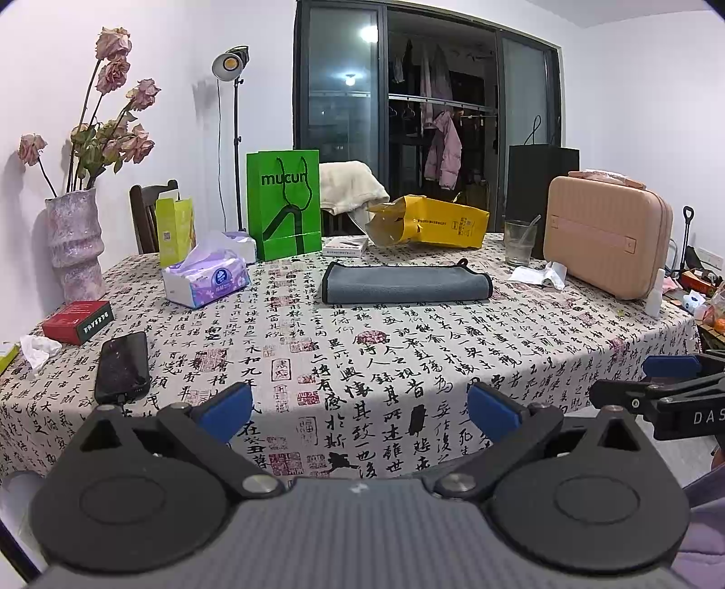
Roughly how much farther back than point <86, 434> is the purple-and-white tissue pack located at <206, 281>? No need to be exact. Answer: About 18 inches
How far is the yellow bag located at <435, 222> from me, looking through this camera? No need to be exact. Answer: About 32 inches
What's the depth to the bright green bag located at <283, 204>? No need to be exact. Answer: About 31 inches
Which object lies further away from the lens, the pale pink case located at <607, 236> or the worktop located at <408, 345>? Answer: The pale pink case
